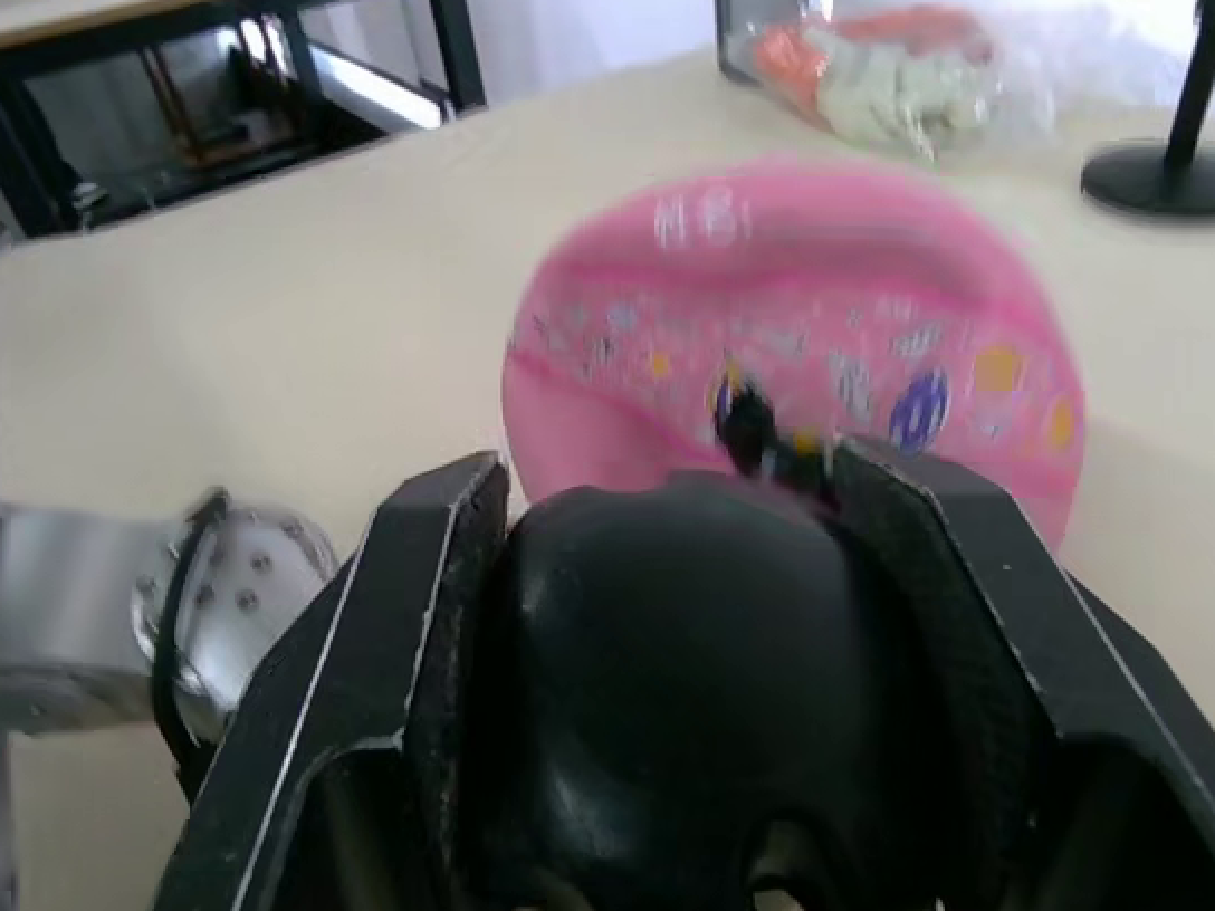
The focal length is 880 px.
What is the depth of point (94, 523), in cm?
25.1
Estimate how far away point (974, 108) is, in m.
0.57
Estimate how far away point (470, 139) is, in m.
0.76
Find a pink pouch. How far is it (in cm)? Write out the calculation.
Location: (883, 315)
Opposite edges: (517, 320), (1073, 366)
Span in the image = sqrt((1073 - 517)**2 + (366 - 320)**2) = 558 px
Physical span ~ 16.8 cm
Depth = focal length * physical span / span in the image = 880 * 16.8 / 558 = 26.5 cm
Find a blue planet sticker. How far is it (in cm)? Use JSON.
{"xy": [919, 416], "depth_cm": 23.1}
